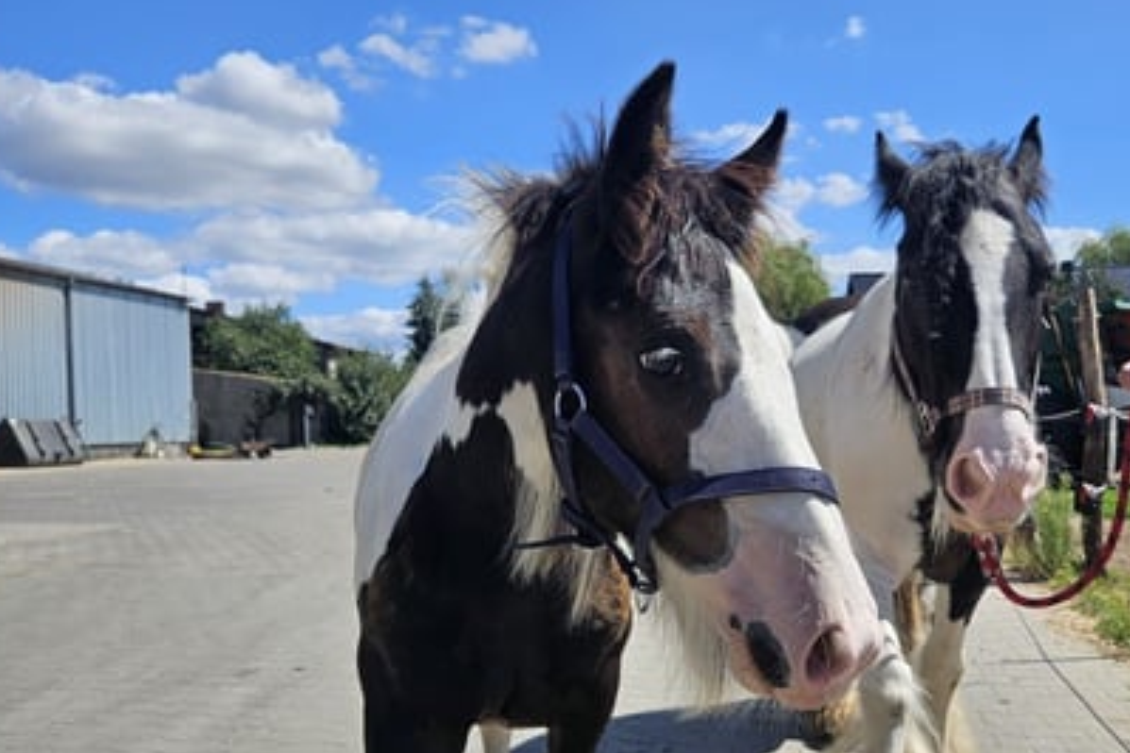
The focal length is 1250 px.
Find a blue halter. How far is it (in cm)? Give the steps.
Pixel: (627, 468)
Opposite edges: (553, 273), (678, 510)
Apparent size = sqrt((678 - 553)^2 + (510 - 273)^2) = 268 px
Real size: about 33.1 cm
Depth = focal length * real size / apparent size = 1250 * 33.1 / 268 = 154.4 cm
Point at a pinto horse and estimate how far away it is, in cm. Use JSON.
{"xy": [924, 493], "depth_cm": 275.2}
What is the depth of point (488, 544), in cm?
173.2
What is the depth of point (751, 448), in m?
1.46
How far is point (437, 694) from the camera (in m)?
1.73
